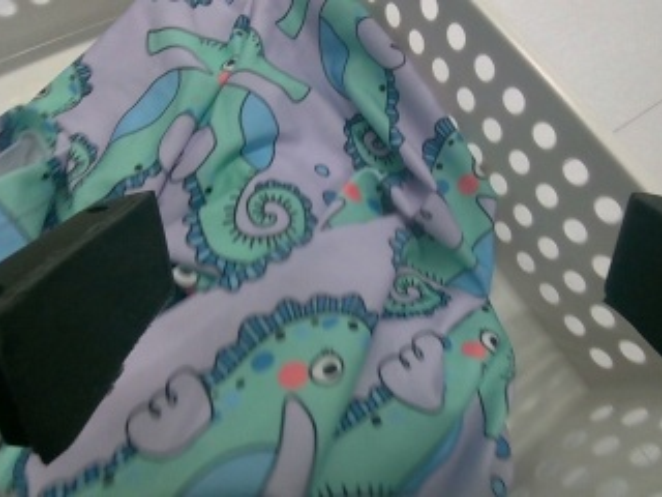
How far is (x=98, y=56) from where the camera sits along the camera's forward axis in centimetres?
18.8

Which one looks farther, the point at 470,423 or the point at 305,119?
the point at 305,119

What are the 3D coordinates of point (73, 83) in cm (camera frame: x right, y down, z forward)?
(-10.4, -6.7, 18.6)

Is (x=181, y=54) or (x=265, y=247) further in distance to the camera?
(x=181, y=54)

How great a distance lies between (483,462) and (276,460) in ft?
0.22

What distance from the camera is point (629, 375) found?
0.15m

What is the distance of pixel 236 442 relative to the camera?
108 mm

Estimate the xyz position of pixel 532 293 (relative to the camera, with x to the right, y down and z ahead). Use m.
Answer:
(0.081, 0.018, 0.175)

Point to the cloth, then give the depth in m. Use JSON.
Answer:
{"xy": [269, 187], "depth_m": 0.155}

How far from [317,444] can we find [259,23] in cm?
16.2

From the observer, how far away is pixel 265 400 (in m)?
0.11

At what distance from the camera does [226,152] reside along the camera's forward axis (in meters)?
0.16

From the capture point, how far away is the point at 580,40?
23.9cm

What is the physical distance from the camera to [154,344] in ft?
0.42

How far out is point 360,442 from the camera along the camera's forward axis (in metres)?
0.12

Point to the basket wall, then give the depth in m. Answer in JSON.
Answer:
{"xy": [538, 208], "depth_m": 0.153}

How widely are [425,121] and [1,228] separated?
0.15 meters

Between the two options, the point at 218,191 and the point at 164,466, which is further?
the point at 218,191

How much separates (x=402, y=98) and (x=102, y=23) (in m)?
0.15
